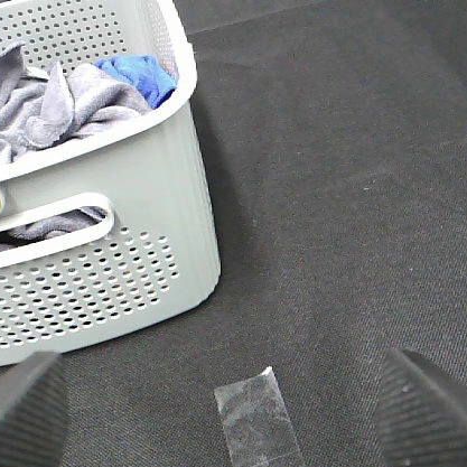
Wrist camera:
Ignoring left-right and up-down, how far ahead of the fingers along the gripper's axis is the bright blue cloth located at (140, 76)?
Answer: 42.5 cm
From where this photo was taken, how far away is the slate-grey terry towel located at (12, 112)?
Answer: 45.8 cm
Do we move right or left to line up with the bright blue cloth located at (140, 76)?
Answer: Left
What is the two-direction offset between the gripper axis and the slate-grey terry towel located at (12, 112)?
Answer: Left 16.7 cm; up 1.1 cm
